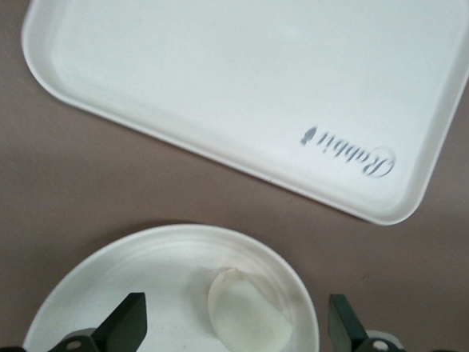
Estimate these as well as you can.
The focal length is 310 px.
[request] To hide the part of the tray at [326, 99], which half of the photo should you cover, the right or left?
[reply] Right.
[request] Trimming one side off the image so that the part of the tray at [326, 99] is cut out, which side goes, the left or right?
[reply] Right.
